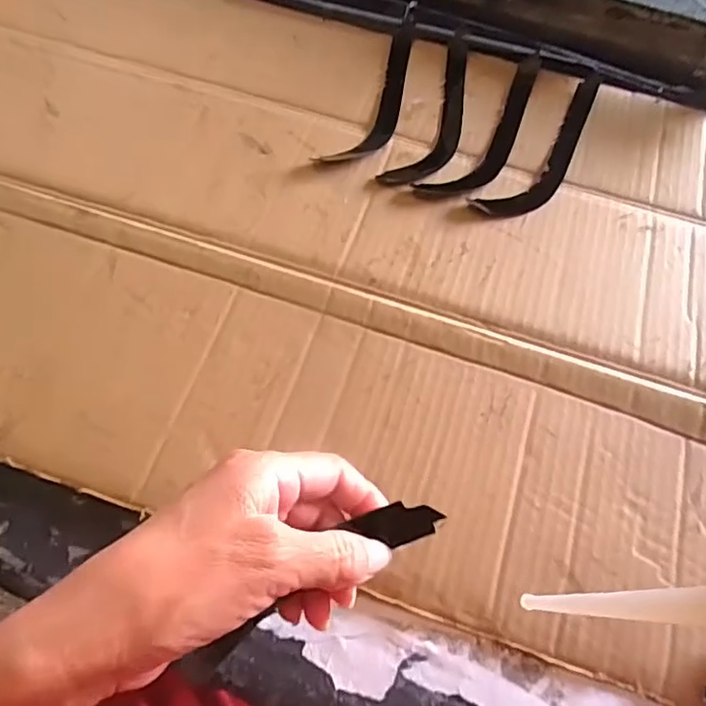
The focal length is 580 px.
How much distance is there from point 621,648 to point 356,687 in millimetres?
149

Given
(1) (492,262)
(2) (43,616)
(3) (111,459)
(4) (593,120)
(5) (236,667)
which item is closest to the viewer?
(2) (43,616)

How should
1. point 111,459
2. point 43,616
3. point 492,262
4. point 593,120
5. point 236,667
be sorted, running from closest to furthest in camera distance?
point 43,616 < point 236,667 < point 111,459 < point 492,262 < point 593,120

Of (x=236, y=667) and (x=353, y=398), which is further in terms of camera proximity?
(x=353, y=398)

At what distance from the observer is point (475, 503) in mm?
355

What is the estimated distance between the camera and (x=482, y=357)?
0.394 meters

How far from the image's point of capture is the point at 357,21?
0.569 metres

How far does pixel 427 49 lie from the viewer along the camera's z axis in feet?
1.813

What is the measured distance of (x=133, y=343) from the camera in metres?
0.391

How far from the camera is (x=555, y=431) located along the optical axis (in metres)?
0.378

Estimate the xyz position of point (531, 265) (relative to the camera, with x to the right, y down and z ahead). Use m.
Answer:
(0.135, -0.066, 0.437)

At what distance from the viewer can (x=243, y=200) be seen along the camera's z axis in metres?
0.447

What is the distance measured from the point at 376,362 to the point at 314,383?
4.4cm

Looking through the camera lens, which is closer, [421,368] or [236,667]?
[236,667]

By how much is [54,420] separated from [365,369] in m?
0.200

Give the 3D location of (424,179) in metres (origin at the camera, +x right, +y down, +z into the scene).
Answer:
(0.058, -0.139, 0.467)

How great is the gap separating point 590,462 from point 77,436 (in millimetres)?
323

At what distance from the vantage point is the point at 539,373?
1.291ft

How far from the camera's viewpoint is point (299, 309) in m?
0.405

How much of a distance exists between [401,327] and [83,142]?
0.987 ft

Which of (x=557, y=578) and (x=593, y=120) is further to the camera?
(x=593, y=120)

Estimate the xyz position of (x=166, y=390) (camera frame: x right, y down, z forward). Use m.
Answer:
(-0.121, 0.025, 0.377)

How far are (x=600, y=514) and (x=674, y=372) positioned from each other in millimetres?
120
